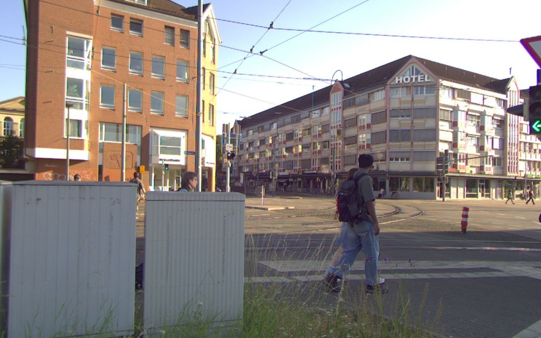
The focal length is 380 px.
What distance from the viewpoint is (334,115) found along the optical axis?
6718 centimetres

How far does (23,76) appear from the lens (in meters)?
29.4

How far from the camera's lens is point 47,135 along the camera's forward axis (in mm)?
29298

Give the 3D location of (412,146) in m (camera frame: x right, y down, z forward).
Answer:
(20.28, -3.05, 55.11)

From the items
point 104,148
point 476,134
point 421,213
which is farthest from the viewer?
point 476,134

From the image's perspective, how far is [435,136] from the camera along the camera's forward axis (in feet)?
178

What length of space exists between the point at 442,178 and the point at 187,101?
3505 centimetres

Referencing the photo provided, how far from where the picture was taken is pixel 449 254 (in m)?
7.95

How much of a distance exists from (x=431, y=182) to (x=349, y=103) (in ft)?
59.2

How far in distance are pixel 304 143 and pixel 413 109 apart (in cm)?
2520

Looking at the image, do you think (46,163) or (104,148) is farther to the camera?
(104,148)

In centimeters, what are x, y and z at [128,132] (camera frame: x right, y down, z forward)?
(-1285, -318, 3368)

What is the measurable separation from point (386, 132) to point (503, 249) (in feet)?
161

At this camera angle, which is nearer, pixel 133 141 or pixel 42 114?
pixel 42 114

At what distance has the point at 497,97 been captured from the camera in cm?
6341

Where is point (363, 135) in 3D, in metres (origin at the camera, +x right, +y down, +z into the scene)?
(14.55, -5.11, 60.43)

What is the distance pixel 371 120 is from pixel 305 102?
862 inches

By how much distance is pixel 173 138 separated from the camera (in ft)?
116

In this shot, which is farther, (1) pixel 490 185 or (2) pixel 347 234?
(1) pixel 490 185

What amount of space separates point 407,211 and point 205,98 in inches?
994

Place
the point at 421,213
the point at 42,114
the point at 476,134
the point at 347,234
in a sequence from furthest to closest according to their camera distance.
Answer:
the point at 476,134 → the point at 42,114 → the point at 421,213 → the point at 347,234

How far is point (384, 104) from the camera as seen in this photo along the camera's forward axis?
56.5 m

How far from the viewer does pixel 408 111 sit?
5556cm
